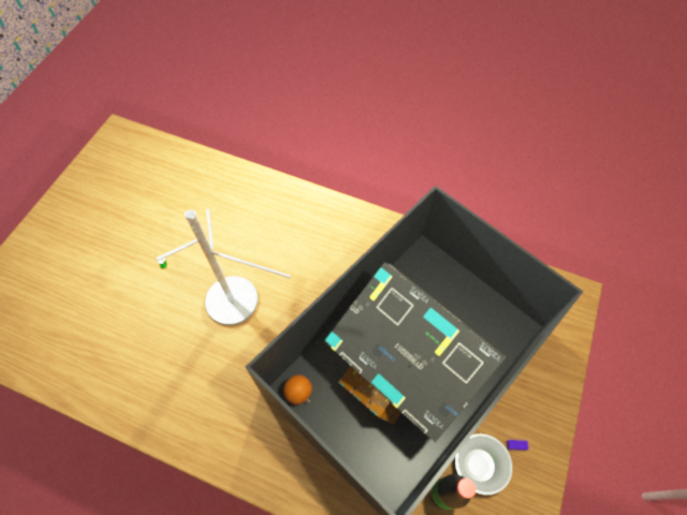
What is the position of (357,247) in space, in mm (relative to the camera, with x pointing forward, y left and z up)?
(1350, -39, 28)

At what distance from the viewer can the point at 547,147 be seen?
2601 millimetres

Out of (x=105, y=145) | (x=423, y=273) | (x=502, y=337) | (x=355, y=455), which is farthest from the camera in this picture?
(x=105, y=145)

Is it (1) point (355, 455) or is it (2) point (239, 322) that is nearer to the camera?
(1) point (355, 455)

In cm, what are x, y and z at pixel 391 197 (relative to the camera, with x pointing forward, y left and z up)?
(244.2, -23.5, 29.3)

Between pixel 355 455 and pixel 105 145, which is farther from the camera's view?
pixel 105 145

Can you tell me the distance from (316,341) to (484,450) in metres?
0.455

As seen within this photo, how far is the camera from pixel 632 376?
80.42 inches

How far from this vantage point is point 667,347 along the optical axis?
2.102 m

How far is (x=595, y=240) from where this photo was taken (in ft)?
7.679

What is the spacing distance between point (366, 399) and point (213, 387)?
0.375 metres

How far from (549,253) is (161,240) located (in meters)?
1.733

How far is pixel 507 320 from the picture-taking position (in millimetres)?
1253

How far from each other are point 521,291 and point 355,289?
401 mm

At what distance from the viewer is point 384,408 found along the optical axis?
1.019m

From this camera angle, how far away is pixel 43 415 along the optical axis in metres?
1.946

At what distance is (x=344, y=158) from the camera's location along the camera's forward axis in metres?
2.554

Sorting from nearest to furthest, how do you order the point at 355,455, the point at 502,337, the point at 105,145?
the point at 355,455
the point at 502,337
the point at 105,145

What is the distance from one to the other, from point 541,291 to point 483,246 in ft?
0.546

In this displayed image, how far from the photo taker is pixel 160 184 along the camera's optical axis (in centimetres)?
144.1

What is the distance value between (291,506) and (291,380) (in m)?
0.261

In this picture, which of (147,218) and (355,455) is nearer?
(355,455)

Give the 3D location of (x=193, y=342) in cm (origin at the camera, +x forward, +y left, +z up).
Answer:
(122.0, 36.7, -20.9)
